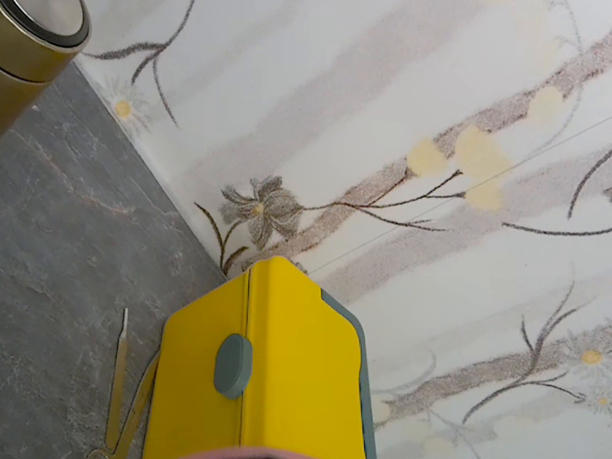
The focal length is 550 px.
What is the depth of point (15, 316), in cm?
42.2
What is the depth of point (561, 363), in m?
0.609
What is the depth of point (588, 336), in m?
0.587
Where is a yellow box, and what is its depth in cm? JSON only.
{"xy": [297, 405], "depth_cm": 41.2}
